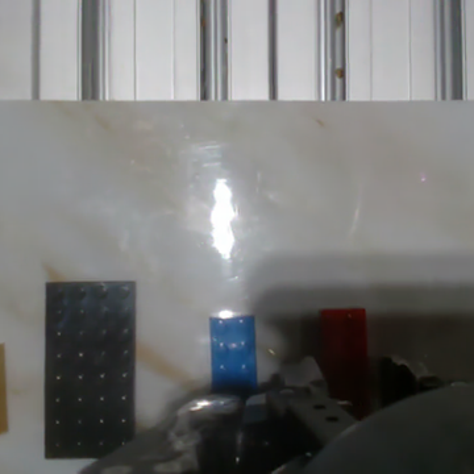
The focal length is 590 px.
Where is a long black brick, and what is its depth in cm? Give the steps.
Position in the image: (90, 368)
Edge pixels: (45, 369), (134, 369)
Size in the image = 134 - 45 = 89 px
Actual size ≈ 3.2 cm
Distance from the camera = focal length · actual size / size in the image = 590 · 3.2 / 89 = 21.2 cm
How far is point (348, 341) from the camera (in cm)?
21.5
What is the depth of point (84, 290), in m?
0.22
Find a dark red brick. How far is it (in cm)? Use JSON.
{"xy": [345, 358], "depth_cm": 21.4}
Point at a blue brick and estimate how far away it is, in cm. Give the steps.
Position in the image: (235, 353)
Edge pixels: (211, 353), (256, 352)
Size in the image = √((256 - 211)² + (353 - 352)²) = 45 px
Actual size ≈ 1.6 cm
Distance from the camera = focal length · actual size / size in the image = 590 · 1.6 / 45 = 21.0 cm
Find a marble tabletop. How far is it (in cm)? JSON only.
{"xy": [371, 198], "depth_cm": 22.6}
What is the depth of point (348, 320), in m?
0.22
